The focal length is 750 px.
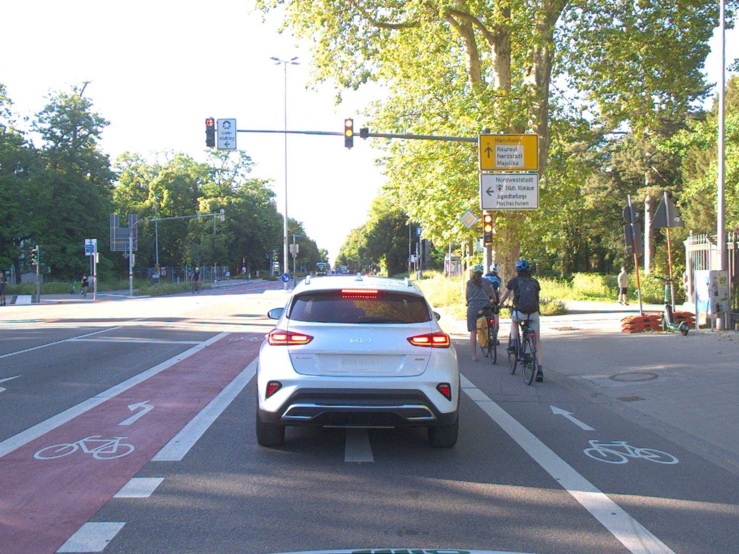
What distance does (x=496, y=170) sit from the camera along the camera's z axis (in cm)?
2228

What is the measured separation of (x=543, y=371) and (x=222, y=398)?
15.6ft

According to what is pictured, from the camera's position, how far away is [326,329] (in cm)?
616

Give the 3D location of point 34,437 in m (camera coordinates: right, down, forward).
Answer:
(-3.11, 1.42, 6.95)

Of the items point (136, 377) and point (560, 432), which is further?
point (136, 377)

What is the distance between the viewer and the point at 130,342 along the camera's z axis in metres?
15.9

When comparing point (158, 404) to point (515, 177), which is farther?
point (515, 177)

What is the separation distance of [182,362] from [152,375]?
1599mm

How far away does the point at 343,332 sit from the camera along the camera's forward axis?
6.12 metres

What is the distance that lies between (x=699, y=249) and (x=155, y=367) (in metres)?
13.1

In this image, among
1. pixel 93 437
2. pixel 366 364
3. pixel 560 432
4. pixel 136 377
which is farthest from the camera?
pixel 136 377

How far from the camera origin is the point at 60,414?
317 inches

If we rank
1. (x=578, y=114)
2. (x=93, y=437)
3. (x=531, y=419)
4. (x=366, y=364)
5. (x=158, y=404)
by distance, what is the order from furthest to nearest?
1. (x=578, y=114)
2. (x=158, y=404)
3. (x=531, y=419)
4. (x=93, y=437)
5. (x=366, y=364)

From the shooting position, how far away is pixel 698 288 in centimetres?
1648

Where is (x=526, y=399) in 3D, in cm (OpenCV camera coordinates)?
(199, 148, 947)

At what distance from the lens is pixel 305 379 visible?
6081 mm

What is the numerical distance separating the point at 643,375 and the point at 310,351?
6.76 m

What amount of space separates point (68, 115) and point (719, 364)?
59964 millimetres

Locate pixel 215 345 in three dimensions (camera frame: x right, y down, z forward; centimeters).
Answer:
(-319, 136, 1550)

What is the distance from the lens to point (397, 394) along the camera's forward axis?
6.07 meters

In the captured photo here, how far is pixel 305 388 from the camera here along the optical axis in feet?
20.1

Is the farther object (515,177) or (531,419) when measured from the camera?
(515,177)

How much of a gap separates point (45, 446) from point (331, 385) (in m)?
2.73
